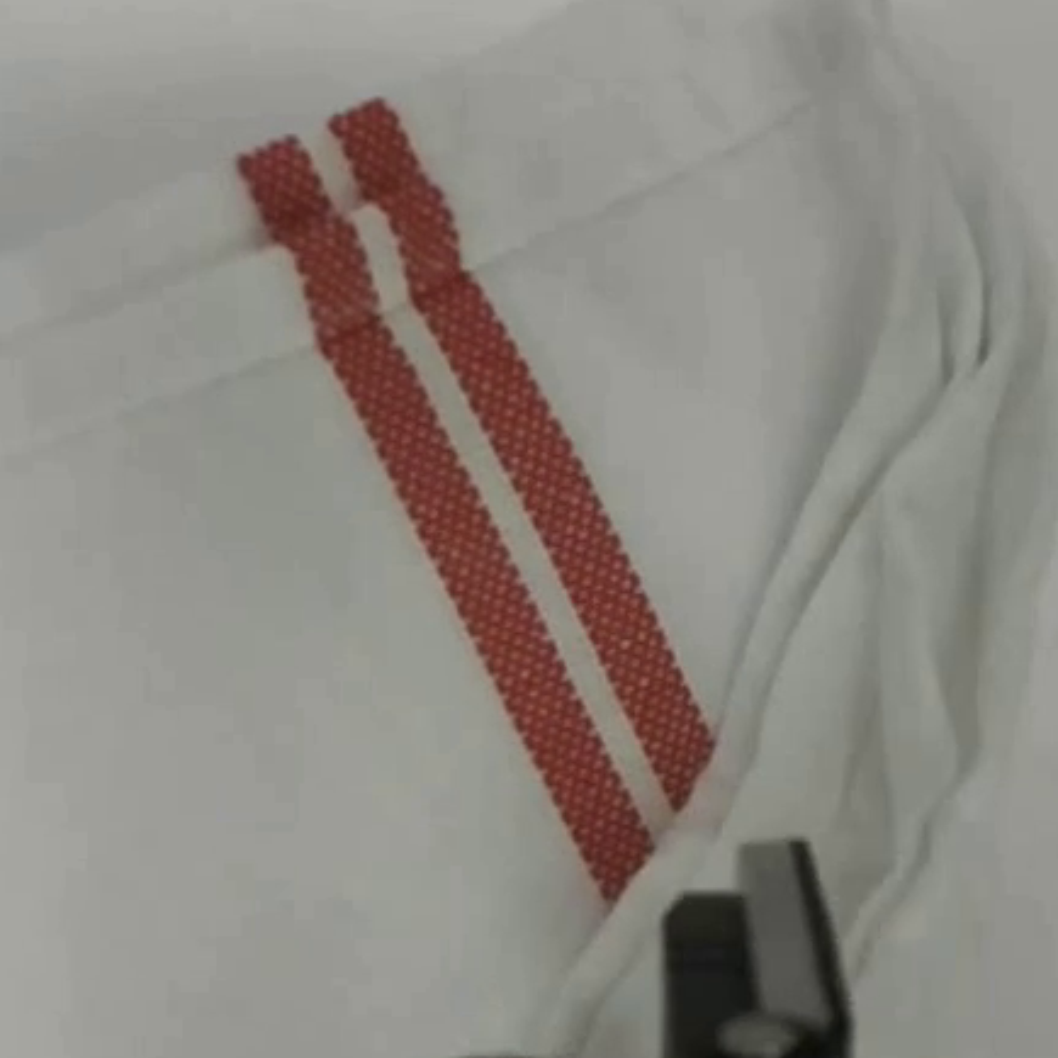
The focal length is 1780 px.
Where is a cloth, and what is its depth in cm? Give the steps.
Location: (234, 643)
Edges: (204, 148), (646, 998)
Size in pixels = sqrt((646 - 204)^2 + (998 - 148)^2) = 958 px
Actual size ≈ 13.0 cm
Depth = focal length * actual size / size in pixels = 1780 * 13.0 / 958 = 24.2 cm
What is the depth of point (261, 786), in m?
0.25
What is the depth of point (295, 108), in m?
0.24
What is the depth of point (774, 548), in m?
0.26
